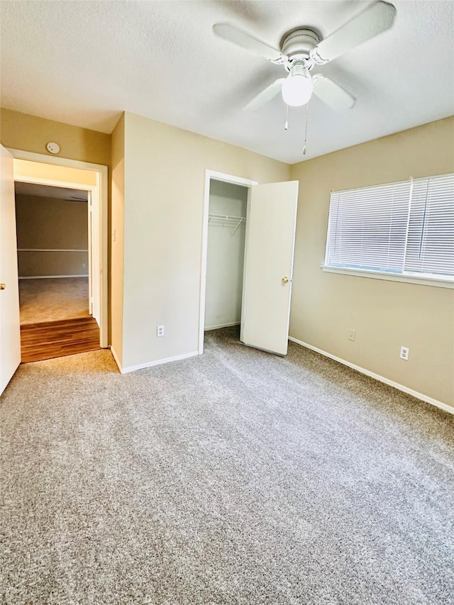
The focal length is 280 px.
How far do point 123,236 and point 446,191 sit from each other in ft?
9.82

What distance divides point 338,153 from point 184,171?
73.9 inches

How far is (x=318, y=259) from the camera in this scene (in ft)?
12.3

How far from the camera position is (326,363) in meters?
3.44

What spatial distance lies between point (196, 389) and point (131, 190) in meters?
2.01

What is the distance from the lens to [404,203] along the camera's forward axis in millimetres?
2789

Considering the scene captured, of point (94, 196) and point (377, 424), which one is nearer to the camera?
point (377, 424)

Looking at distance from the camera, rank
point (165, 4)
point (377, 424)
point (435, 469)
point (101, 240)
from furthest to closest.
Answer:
point (101, 240), point (377, 424), point (435, 469), point (165, 4)

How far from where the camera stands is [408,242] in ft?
9.13

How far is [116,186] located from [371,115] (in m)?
2.53

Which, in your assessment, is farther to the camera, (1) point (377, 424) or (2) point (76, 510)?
(1) point (377, 424)

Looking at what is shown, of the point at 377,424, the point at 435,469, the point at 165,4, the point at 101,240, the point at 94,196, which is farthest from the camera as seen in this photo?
the point at 94,196

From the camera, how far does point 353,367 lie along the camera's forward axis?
3.32 metres

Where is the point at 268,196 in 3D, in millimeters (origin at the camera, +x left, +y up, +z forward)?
(-512, 1303, 3467)

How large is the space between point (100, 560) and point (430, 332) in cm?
295

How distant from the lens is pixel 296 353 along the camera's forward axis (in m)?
3.68

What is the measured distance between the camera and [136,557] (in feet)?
4.08

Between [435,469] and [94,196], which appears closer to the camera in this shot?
[435,469]

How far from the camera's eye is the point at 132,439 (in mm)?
1999

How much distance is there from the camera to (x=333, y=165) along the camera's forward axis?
346cm

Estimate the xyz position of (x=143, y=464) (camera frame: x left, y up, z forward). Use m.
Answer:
(0.53, -1.02, 1.78)

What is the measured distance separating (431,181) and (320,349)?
219 centimetres

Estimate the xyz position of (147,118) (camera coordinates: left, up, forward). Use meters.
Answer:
(0.76, 1.77, 2.70)
